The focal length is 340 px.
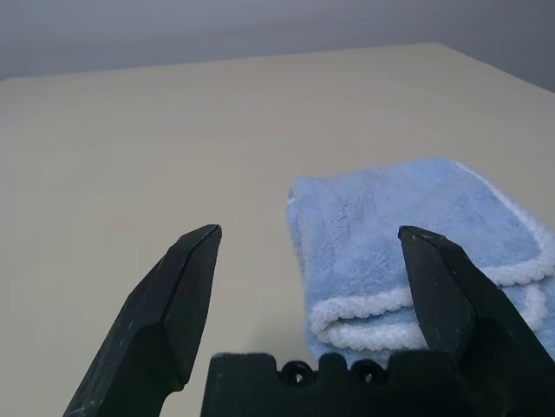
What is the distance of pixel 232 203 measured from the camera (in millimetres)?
307

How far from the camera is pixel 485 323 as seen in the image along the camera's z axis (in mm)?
73

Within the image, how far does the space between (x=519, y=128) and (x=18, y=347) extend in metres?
0.532

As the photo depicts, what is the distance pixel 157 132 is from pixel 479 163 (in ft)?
1.335

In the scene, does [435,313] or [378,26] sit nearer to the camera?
[435,313]

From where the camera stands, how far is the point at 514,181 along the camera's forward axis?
0.311m

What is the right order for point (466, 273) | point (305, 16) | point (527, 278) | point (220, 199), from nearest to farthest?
point (466, 273), point (527, 278), point (220, 199), point (305, 16)

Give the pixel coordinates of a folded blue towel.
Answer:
(364, 230)

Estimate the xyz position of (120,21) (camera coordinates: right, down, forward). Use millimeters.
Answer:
(-339, -420, 753)

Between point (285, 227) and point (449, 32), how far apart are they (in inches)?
30.42

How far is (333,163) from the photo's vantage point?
364 millimetres

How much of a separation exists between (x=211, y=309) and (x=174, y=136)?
0.319 m

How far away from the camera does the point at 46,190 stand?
0.354 metres

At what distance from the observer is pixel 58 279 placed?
0.237m

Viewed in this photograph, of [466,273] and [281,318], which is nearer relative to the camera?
[466,273]

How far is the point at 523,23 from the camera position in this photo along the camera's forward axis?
2.557 feet

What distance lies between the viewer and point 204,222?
0.937 feet

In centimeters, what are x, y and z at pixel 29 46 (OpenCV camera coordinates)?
(-57.0, -38.0, 78.6)
